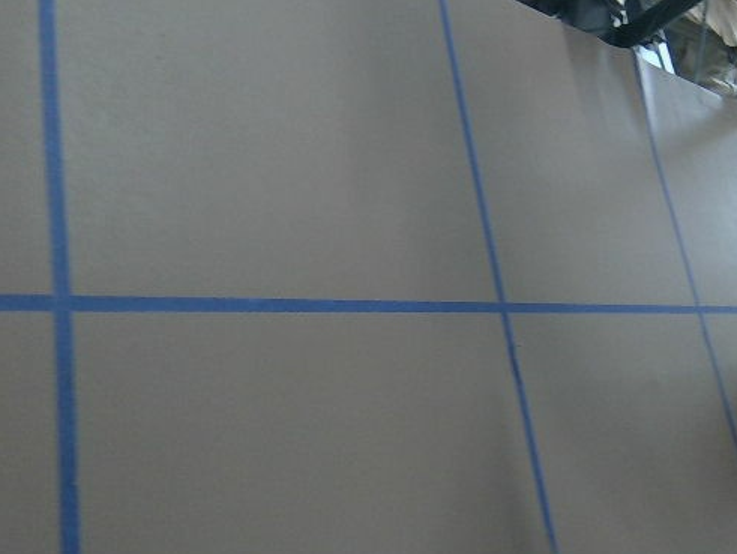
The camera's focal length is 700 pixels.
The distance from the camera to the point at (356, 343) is 53.9 cm.
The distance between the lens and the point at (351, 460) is 50.2 cm.
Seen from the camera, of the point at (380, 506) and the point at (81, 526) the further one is the point at (380, 506).
